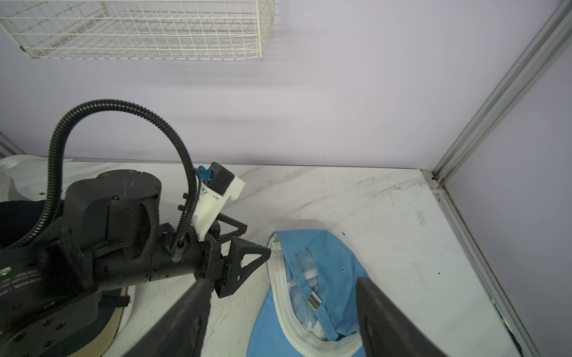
Query: From the camera's point of view, which is nearer: the silver buckle @ <314, 302> or the point at <220, 274>?
Result: The point at <220, 274>.
Query: If I'm looking through this camera, how far away is the point at <311, 98> in centimetres?
Result: About 42.6 centimeters.
Query: What distance separates the point at <133, 316> from the camera in centimetres?
Result: About 33.2 centimeters.
Query: Camera-to-point at <503, 13> range in centimetres?
Result: About 31.7 centimeters.
Query: Could you estimate how far the point at <382, 235> is from the camera in centimetres?
Result: About 43.5 centimeters.
